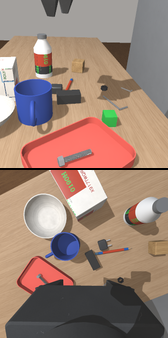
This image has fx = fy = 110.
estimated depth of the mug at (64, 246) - 379 millimeters
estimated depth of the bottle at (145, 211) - 248 millimeters
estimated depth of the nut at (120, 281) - 401 millimeters
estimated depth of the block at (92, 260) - 361 millimeters
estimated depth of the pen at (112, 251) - 376 millimeters
